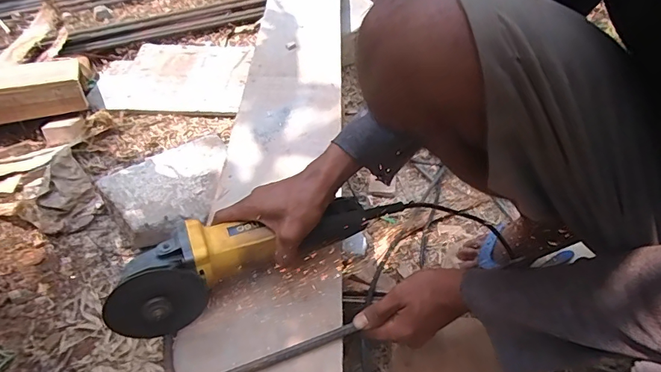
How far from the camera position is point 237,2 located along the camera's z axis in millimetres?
1377

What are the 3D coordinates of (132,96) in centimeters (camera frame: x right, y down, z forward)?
(-47.1, -21.4, 100.3)

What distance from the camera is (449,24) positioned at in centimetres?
23.3

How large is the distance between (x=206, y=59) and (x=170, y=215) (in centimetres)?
59.9

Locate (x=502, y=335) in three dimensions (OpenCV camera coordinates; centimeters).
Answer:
(17.5, 15.2, 42.9)

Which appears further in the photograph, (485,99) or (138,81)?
(138,81)

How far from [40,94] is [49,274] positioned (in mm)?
405

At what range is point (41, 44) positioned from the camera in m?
1.07

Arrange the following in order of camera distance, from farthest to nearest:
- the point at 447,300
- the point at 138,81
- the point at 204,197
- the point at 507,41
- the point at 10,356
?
the point at 138,81, the point at 204,197, the point at 10,356, the point at 447,300, the point at 507,41

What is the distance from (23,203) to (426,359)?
690 mm

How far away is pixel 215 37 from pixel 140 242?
2.392 feet

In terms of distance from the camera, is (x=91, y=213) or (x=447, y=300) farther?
(x=91, y=213)

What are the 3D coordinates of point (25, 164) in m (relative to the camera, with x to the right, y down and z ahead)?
(-0.593, -0.042, 0.821)

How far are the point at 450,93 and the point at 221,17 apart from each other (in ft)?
3.87

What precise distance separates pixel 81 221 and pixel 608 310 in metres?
0.76

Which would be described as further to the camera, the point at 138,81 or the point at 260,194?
the point at 138,81

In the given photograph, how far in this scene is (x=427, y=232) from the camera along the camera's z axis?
29.10 inches

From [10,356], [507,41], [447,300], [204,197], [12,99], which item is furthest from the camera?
[12,99]

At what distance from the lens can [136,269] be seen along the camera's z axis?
418 millimetres

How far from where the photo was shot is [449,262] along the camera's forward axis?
673mm

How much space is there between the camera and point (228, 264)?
0.45m

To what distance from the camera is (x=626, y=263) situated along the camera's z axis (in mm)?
334

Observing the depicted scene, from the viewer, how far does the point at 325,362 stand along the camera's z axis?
0.45 m
